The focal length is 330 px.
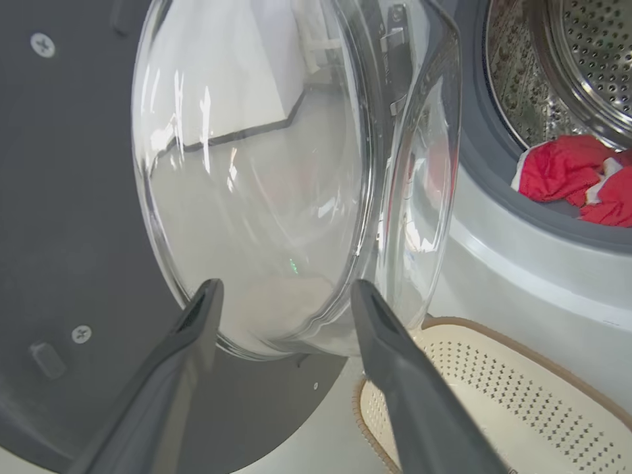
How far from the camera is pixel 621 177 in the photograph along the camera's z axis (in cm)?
35.8

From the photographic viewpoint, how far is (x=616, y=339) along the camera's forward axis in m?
0.36

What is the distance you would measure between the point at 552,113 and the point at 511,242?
13.62 inches

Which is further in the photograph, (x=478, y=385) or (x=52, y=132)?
(x=478, y=385)

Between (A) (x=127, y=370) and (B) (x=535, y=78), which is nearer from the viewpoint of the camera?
(A) (x=127, y=370)

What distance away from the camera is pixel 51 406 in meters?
0.11

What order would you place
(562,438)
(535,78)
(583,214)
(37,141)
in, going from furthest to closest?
1. (535,78)
2. (562,438)
3. (583,214)
4. (37,141)

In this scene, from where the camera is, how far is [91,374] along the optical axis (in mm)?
120

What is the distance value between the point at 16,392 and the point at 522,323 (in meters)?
0.54

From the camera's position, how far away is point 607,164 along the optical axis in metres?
0.39

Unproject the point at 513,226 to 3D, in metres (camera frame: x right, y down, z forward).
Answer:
(0.239, -0.012, 0.423)

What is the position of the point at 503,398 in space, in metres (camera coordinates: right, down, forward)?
(0.295, 0.255, 0.519)

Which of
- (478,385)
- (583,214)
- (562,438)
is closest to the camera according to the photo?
(583,214)

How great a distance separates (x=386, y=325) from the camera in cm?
8.4

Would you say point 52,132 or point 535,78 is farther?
point 535,78

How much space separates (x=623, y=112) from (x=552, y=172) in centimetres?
36.3

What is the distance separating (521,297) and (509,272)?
36 millimetres

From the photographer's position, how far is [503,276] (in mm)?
449

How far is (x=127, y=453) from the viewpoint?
5.1cm

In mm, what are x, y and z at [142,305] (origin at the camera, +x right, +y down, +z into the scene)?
(-81, 31, 139)

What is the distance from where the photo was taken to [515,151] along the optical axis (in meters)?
0.44

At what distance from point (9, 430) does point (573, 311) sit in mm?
501

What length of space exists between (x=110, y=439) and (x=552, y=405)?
57.3 centimetres
